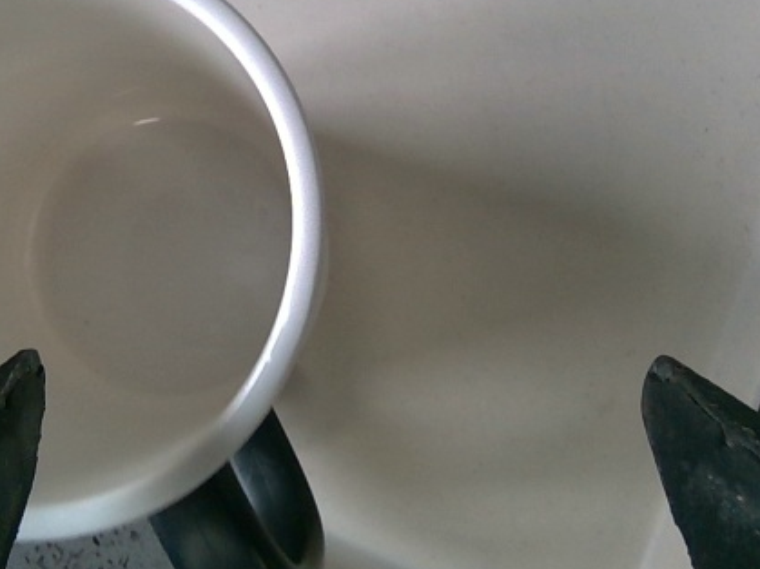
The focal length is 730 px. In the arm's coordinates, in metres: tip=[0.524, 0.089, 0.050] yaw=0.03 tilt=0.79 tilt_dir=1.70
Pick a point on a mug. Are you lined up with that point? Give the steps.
Mug: pixel (122, 124)
Spot straight below the gripper: (348, 389)
Error right in the image ≈ -0.062 m
Error up in the image ≈ 0.070 m
Image right, in the arm's axes = (cos(yaw), sin(yaw)) = (cos(0.03), sin(0.03)) = (1.000, 0.030)
Image up, in the arm's axes = (-sin(yaw), cos(yaw)) = (-0.030, 1.000)
Move = error right × image right + error up × image up = -0.062 × (1.000, 0.030) + 0.070 × (-0.030, 1.000) = (-0.064, 0.068) m
Goal = tip + move = (0.524, 0.089) + (-0.064, 0.068) = (0.460, 0.157) m
Length of the move = √((-0.064)² + 0.068²) = 0.093 m
Lined up (within 0.02 m)? 0.093 ≥ 0.02, so no
